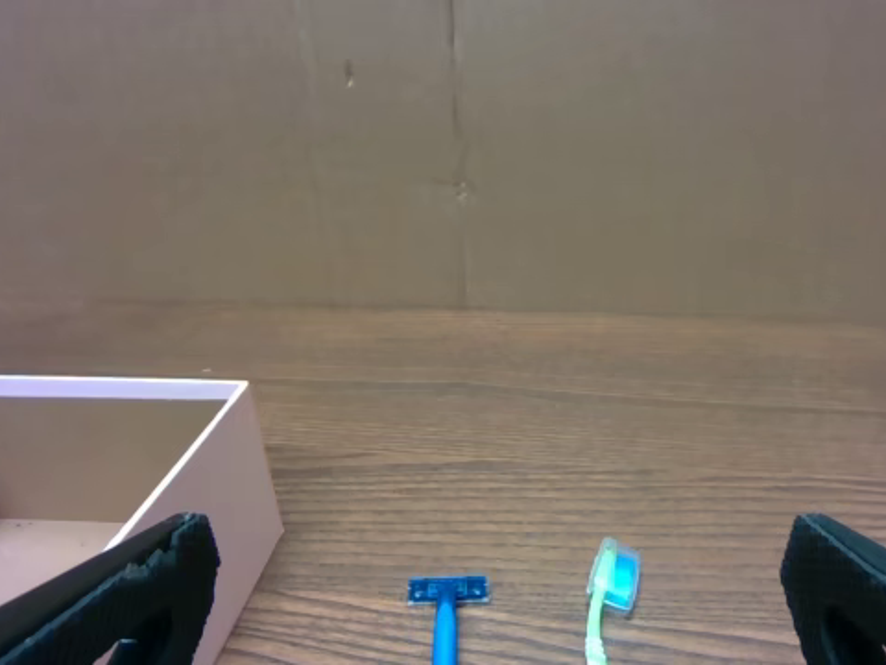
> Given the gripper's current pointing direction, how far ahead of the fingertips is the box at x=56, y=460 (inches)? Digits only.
8.2
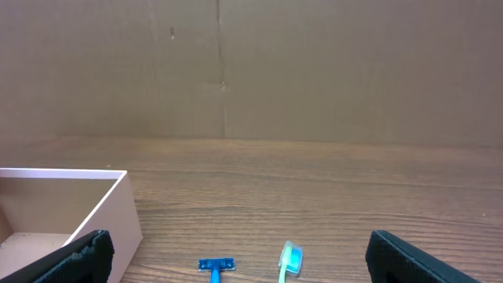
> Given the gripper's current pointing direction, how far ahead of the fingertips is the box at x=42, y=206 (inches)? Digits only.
8.2
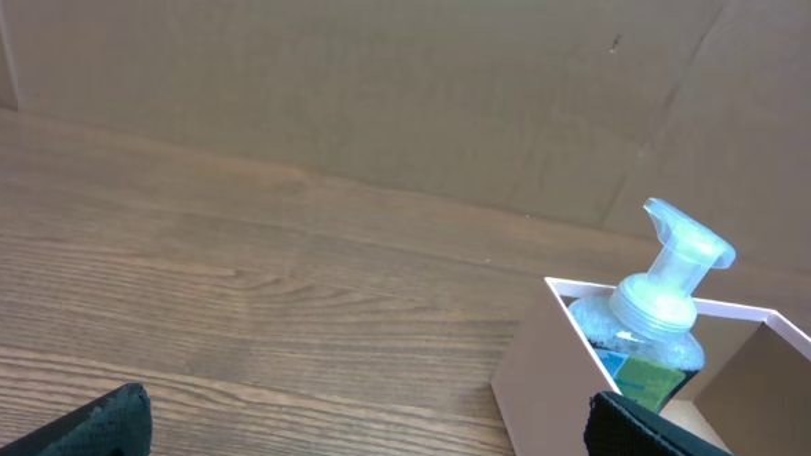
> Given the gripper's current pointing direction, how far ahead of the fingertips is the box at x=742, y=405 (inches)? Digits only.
6.9
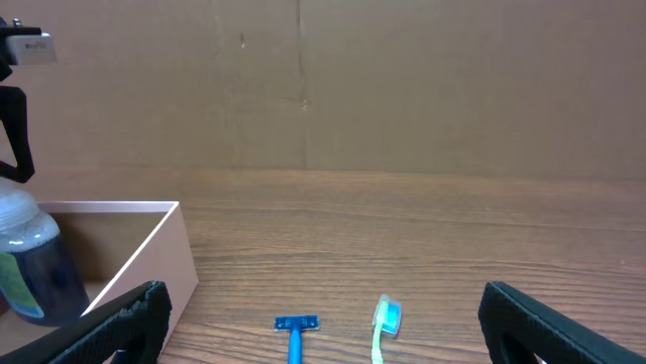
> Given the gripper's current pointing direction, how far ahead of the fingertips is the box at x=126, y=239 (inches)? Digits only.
8.2
